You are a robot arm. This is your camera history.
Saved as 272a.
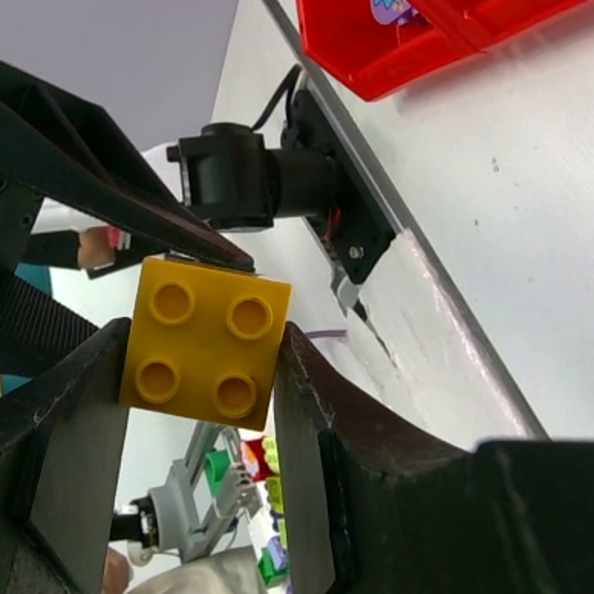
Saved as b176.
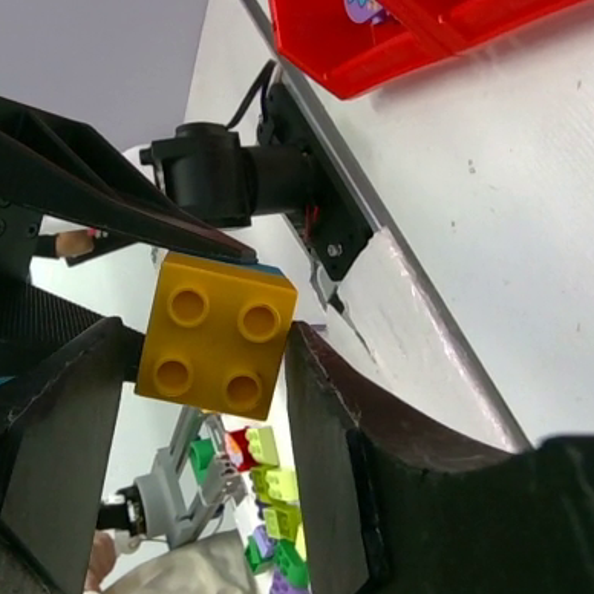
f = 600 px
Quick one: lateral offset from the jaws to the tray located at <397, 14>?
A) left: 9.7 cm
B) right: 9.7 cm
B

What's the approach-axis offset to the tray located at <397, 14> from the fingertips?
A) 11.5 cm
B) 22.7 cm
B

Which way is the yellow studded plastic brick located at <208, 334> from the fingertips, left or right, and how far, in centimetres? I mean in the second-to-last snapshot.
right: 0.2 cm

